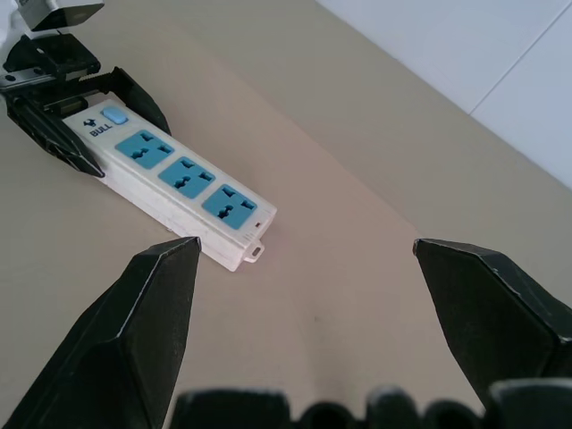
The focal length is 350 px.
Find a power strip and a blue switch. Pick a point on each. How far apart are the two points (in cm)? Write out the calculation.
Power strip: at (149, 169), depth ≈ 26.9 cm
Blue switch: at (113, 113), depth ≈ 28.4 cm
Difference in the image plane ≈ 5.8 cm
Depth difference = 28.4 - 26.9 = 1.5 cm
Straight-line distance = sqrt(difference in the image plane^2 + depth difference^2) = sqrt(5.8^2 + 1.5^2) = 6.0 cm
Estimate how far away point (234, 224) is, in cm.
27.2
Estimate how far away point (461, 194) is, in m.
0.507
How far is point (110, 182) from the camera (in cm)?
28.1
